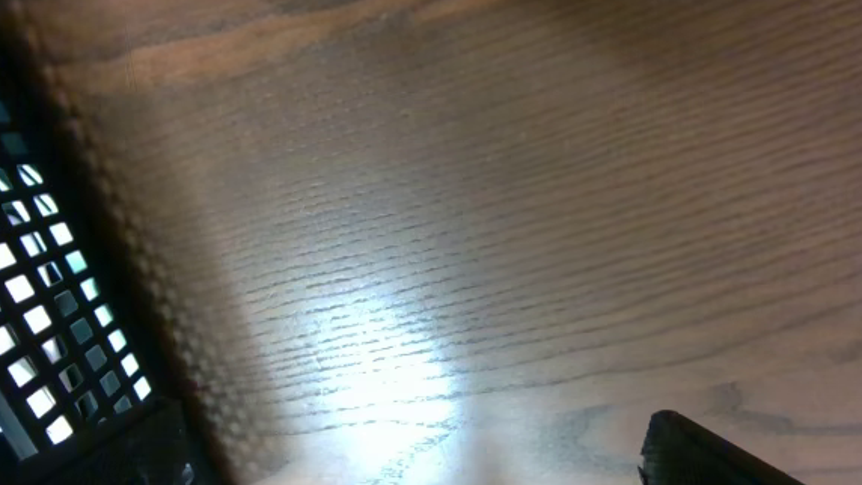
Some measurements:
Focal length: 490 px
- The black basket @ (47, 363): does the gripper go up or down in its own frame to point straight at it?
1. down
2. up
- 1. down
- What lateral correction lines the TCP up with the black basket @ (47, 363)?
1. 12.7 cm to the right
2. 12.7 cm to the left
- 2. 12.7 cm to the left
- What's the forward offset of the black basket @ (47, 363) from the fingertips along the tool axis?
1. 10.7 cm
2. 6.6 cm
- 2. 6.6 cm
